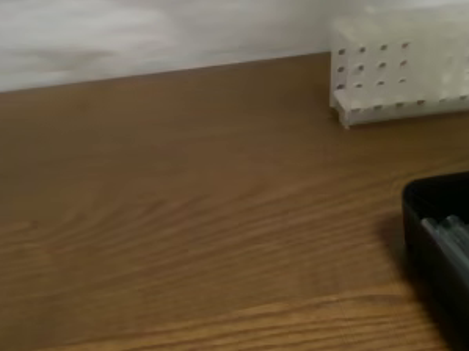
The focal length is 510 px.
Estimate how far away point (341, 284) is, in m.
0.32
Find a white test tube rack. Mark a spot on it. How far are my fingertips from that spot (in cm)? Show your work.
Where the fingertips would meet: pixel (230, 314), depth ≈ 9.7 cm
White test tube rack: pixel (429, 68), depth ≈ 47.9 cm
Ahead = object depth − fingertip depth = 47.9 − 9.7 = 38.2 cm
Right of the fingertips ≈ 18.9 cm
Down from the fingertips ≈ -9.2 cm
Straight-line distance = √(ahead² + right² + down²) = √(38.2² + 18.9² + (-9.2)²) = 43.6 cm
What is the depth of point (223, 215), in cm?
39.0
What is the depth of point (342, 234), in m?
0.36
